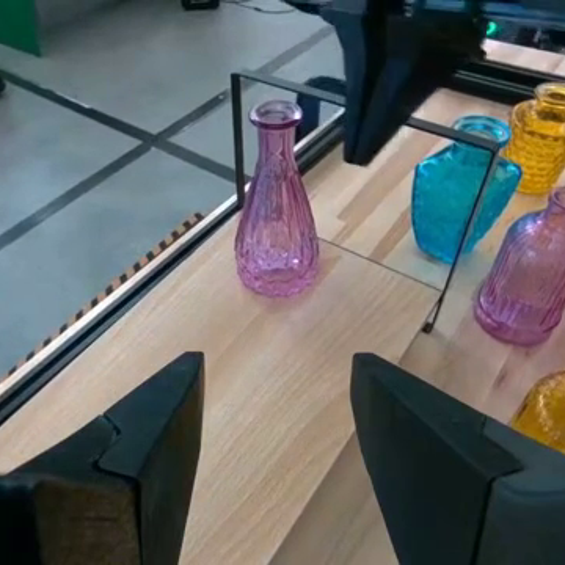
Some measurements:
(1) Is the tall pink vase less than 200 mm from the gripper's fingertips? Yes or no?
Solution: no
